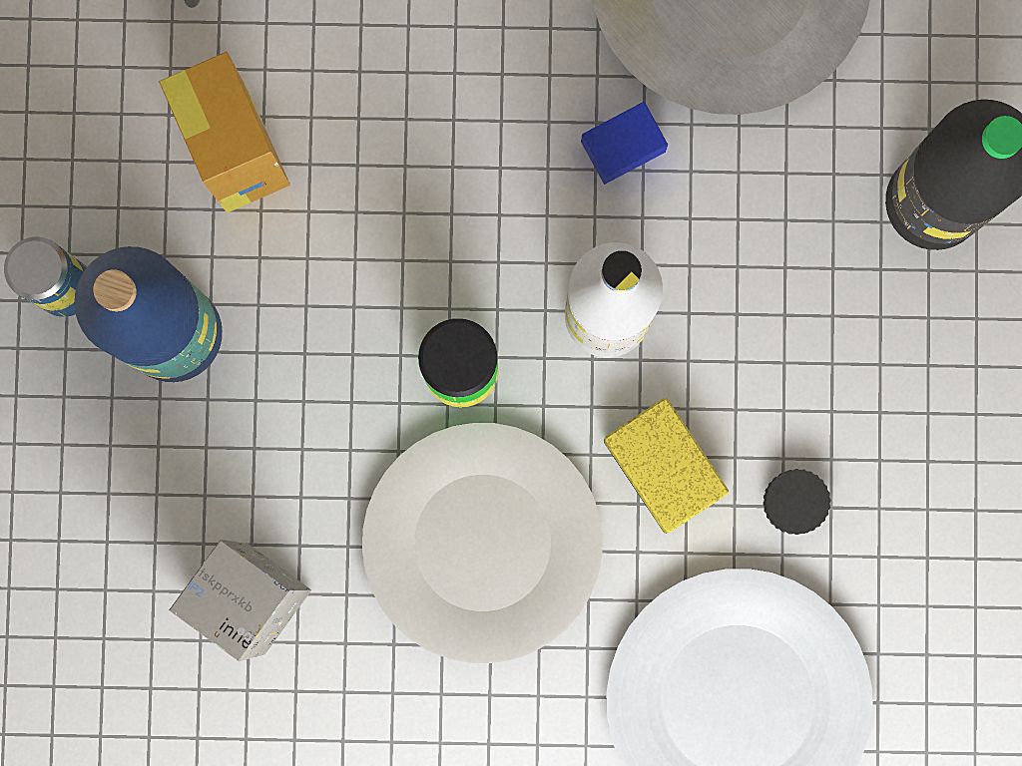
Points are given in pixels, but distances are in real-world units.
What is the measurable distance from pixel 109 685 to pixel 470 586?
0.327m

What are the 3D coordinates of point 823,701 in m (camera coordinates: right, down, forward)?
(0.272, 0.277, 2.082)

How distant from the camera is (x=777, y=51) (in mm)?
2131

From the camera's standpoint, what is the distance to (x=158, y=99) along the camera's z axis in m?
2.136

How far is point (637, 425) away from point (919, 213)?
30.0cm

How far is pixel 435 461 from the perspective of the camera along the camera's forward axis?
2096 mm

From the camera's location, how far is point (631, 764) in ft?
6.781

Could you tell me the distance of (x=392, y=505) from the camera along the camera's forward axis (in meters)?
2.092

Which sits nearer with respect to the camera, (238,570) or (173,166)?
(238,570)

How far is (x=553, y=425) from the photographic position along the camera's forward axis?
6.922ft

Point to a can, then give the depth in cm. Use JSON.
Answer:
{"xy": [44, 274], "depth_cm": 198.8}

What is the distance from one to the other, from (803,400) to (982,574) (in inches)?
8.57

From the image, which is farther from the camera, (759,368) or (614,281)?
(759,368)

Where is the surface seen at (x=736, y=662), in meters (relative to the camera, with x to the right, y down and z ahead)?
(0.196, 0.244, 2.088)

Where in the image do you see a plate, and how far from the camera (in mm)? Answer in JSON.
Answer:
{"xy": [482, 543], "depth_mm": 2097}

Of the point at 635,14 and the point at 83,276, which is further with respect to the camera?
the point at 635,14

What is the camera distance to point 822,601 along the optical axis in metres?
2.077

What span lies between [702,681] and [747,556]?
0.383 ft

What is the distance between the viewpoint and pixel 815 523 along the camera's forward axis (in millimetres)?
2077
